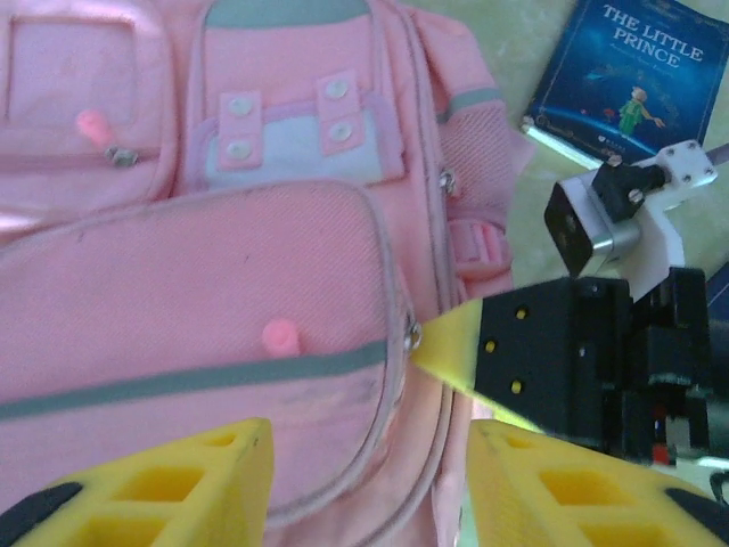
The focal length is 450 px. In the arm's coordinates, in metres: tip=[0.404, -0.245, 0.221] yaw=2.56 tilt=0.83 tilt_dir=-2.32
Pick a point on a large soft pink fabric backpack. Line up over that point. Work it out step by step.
Large soft pink fabric backpack: at (219, 299)
Going straight down, the gripper lands at: (321, 413)
Error right in the image ≈ -0.052 m
Error up in the image ≈ 0.052 m
Image right, in the arm's axes = (cos(yaw), sin(yaw)) = (cos(2.56), sin(2.56)) = (-0.836, 0.549)
Image up, in the arm's axes = (-sin(yaw), cos(yaw)) = (-0.549, -0.836)
Move = error right × image right + error up × image up = -0.052 × (-0.836, 0.549) + 0.052 × (-0.549, -0.836) = (0.015, -0.072) m
Goal = tip + move = (0.404, -0.245) + (0.015, -0.072) = (0.419, -0.317) m
Distance to move = √(0.015² + (-0.072)²) = 0.074 m
Lined up before moving (within 0.02 m)? 0.074 ≥ 0.02, so no
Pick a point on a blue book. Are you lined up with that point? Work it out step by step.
Blue book: at (629, 88)
Going straight down, the gripper lands at: (321, 413)
Error right in the image ≈ 0.261 m
Error up in the image ≈ 0.276 m
Image right, in the arm's axes = (cos(yaw), sin(yaw)) = (cos(2.56), sin(2.56)) = (-0.836, 0.549)
Image up, in the arm's axes = (-sin(yaw), cos(yaw)) = (-0.549, -0.836)
Move = error right × image right + error up × image up = 0.261 × (-0.836, 0.549) + 0.276 × (-0.549, -0.836) = (-0.370, -0.087) m
Goal = tip + move = (0.404, -0.245) + (-0.370, -0.087) = (0.034, -0.332) m
Distance to move = √((-0.370)² + (-0.087)²) = 0.380 m
Lined up (within 0.02 m)? 0.380 ≥ 0.02, so no
